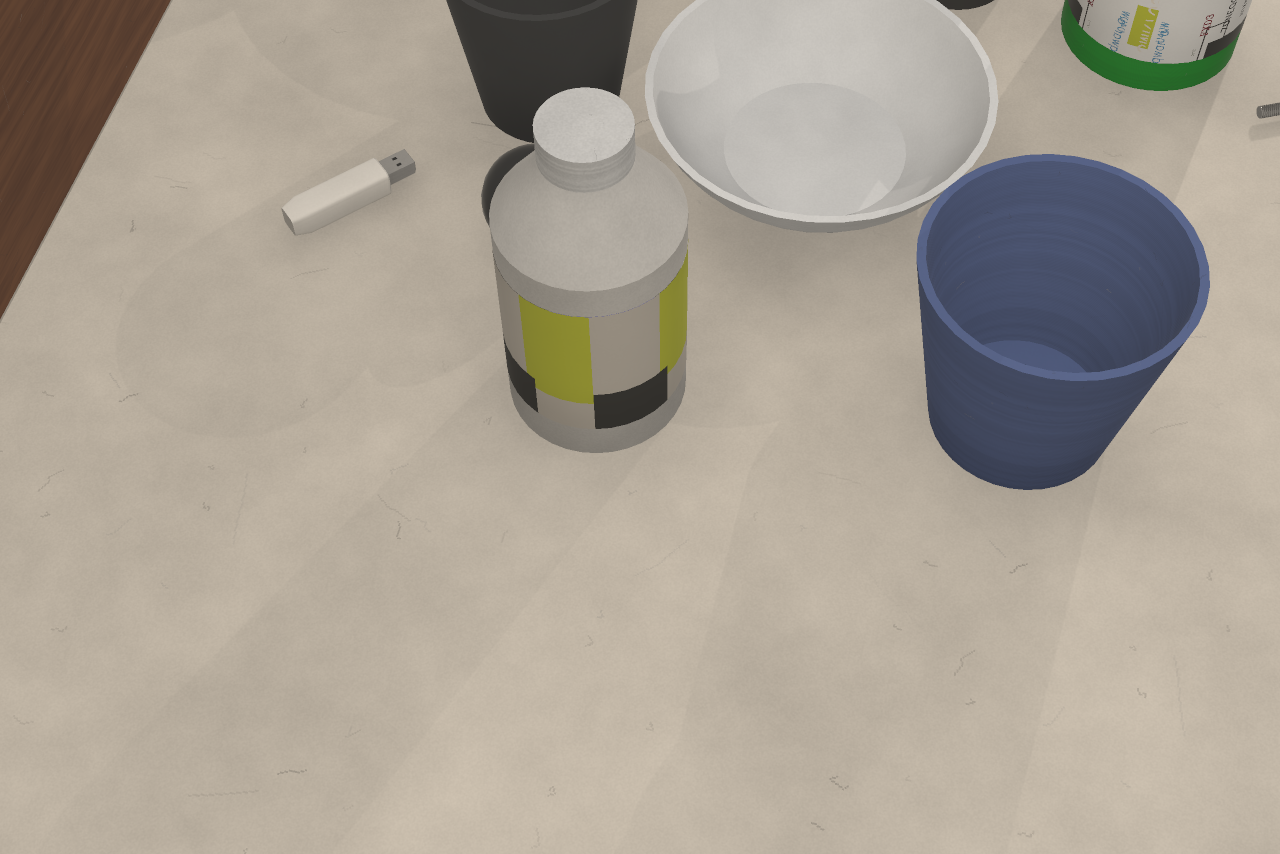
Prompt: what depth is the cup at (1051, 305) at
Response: 62.7 centimeters

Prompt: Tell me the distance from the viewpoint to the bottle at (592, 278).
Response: 54.6 centimeters

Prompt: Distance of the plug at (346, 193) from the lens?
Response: 67.4 centimeters

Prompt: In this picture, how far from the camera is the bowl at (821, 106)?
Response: 70.5 centimeters

